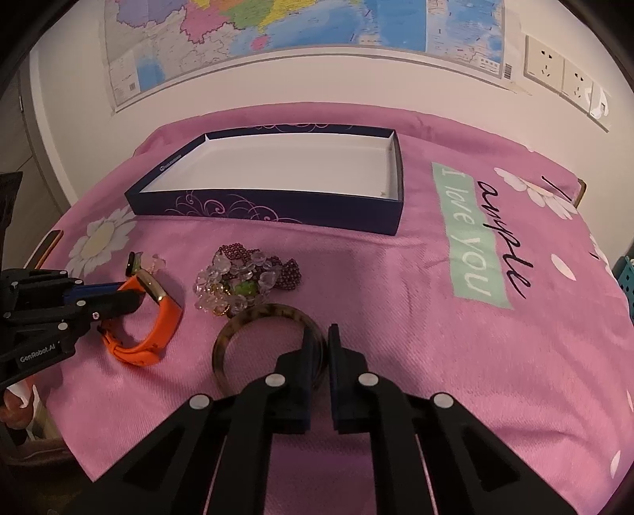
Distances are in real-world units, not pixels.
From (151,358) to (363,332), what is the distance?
4.94 inches

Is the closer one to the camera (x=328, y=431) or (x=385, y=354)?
(x=328, y=431)

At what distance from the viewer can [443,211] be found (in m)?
0.198

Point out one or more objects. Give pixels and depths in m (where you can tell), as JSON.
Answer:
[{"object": "tortoiseshell bangle", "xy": [274, 317]}, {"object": "dark blue box", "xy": [270, 210], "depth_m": 0.189}]

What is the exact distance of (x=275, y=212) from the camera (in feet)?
0.621

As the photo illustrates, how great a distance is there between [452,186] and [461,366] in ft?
0.647

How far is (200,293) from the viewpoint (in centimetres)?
14.3

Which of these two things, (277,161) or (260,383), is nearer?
(260,383)

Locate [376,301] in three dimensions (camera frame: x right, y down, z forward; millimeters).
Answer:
(35, 16, 143)

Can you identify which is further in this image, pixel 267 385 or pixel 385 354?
pixel 385 354

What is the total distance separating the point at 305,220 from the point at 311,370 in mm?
129

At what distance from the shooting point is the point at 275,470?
8.3 cm

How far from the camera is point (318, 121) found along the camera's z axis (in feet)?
1.168

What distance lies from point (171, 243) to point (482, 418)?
26.0 centimetres

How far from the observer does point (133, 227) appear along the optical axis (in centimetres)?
21.3

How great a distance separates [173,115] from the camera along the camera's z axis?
40.7cm

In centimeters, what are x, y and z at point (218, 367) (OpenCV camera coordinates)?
(-5.3, 5.0, 11.4)

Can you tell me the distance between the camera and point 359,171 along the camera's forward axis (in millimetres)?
247
